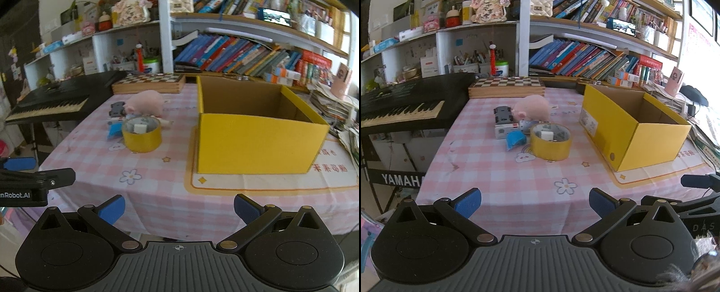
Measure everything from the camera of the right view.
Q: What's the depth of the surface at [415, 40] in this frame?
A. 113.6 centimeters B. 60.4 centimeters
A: B
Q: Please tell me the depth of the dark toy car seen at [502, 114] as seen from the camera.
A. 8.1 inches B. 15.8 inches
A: B
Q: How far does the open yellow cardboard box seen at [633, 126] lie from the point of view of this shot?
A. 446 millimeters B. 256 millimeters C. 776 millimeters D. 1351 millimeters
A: B
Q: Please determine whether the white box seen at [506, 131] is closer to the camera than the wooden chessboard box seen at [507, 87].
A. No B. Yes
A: B
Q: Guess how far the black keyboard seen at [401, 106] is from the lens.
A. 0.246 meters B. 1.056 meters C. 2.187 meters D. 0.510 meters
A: D
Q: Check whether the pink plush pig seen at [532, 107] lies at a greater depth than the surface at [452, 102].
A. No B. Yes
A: A
